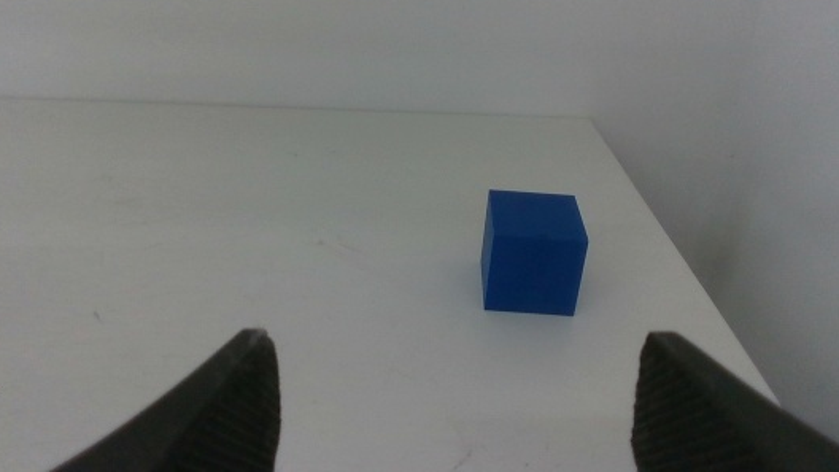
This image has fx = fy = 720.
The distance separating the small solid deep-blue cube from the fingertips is 25.9 cm.
